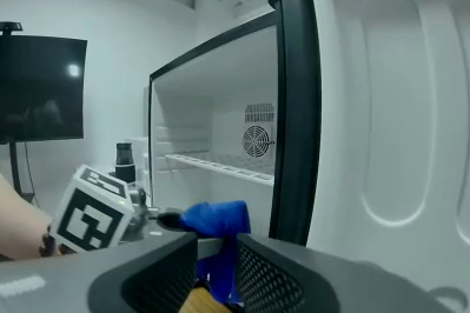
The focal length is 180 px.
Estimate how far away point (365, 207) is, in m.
0.092
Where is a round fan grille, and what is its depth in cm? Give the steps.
Position in the image: (255, 137)
Endpoints: (256, 126), (256, 157)
Size in the image = 157 - 126 = 31 px
Actual size ≈ 8.0 cm
Distance = focal length · actual size / size in the image = 180 · 8.0 / 31 = 46.5 cm
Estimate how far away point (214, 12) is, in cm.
207.6
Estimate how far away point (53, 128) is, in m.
0.958
